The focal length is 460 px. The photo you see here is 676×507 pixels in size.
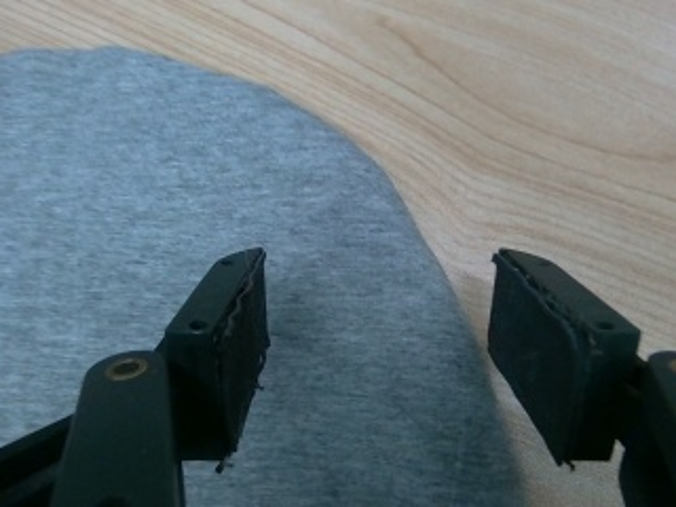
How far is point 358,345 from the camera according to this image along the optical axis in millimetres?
110

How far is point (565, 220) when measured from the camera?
121mm

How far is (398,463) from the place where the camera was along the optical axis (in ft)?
0.339

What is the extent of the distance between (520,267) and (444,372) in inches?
1.33

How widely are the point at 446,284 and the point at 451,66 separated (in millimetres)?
66

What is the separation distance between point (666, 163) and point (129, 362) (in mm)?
139

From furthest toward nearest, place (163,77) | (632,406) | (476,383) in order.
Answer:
(163,77) > (476,383) > (632,406)

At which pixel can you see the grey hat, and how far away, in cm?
(104, 231), 11.9 cm

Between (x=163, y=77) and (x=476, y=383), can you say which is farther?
(x=163, y=77)

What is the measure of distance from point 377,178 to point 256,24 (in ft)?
0.214

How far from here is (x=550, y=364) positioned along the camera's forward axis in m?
0.074

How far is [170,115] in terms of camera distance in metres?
0.126

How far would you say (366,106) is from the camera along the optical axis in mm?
132

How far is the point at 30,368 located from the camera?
112 millimetres

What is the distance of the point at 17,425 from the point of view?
0.109m

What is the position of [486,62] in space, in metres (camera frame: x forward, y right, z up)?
(0.133, 0.044, 0.056)

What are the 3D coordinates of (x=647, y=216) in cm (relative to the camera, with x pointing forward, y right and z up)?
(12.0, 8.2, 1.0)

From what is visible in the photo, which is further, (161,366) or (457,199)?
(457,199)
